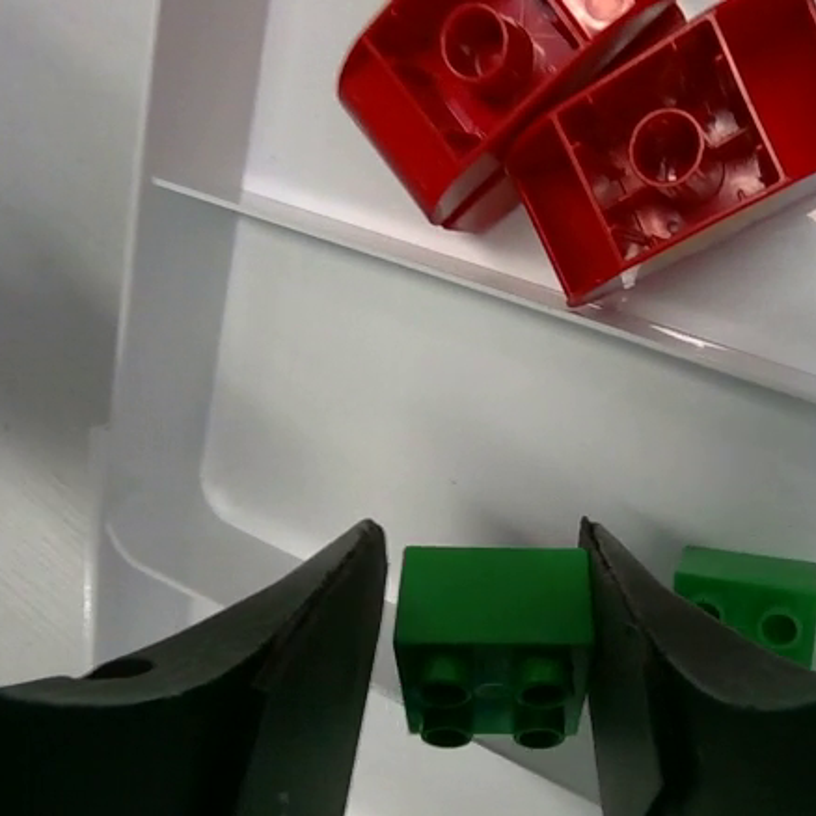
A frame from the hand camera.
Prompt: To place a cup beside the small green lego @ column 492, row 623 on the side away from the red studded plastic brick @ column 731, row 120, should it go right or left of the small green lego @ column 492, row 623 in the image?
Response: left

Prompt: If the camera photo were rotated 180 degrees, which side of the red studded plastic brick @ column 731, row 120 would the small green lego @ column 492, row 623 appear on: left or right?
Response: right

